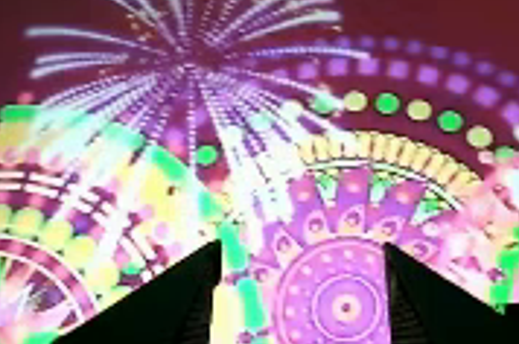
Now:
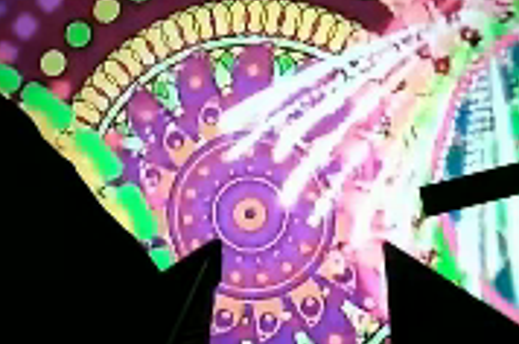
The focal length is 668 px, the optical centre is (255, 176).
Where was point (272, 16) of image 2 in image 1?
[391, 150]
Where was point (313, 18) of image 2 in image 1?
[425, 158]
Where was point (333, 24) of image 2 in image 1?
[441, 165]
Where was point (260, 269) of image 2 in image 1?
out of view
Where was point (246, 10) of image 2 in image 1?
[370, 142]
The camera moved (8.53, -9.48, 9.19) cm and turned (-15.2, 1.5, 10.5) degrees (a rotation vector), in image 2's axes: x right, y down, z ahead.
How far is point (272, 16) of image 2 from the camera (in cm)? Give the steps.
In image 1: (391, 150)
Lens distortion: small
Corrected for the turn = (391, 150) rotated by (15.2, -1.5, -10.5) degrees = (355, -57)
Shift in x = 355 − 272 = 83 px
Pixels from centre = 355 − 255 = 100 px
Depth = (focal length × move right − pixels from centre × move ahead) ÷ shift = (668 × 8.53 − 100 × 9.19) ÷ 83 = (5698.04 − 919) ÷ 83 = 4779.04 ÷ 83 = 57.6 cm
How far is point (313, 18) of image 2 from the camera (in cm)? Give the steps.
In image 1: (425, 158)
Lens distortion: small
Corrected for the turn = (425, 158) rotated by (15.2, -1.5, -10.5) degrees = (391, -54)
Shift in x = 391 − 313 = 78 px
Pixels from centre = 391 − 255 = 136 px
Depth = (focal length × move right − pixels from centre × move ahead) ÷ shift = (668 × 8.53 − 136 × 9.19) ÷ 78 = (5698.04 − 1249.84) ÷ 78 = 4448.2 ÷ 78 = 57.0 cm
